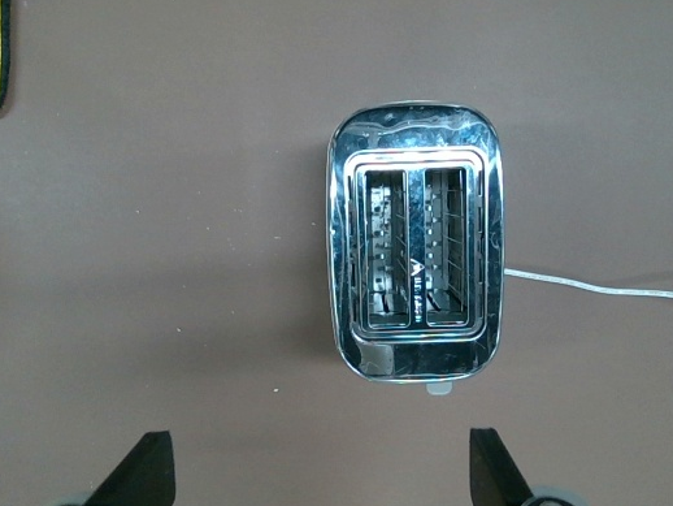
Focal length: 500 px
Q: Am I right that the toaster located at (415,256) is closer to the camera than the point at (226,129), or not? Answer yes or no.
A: yes
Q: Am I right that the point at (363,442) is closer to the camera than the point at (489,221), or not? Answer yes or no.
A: no
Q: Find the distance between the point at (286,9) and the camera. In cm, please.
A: 59.5
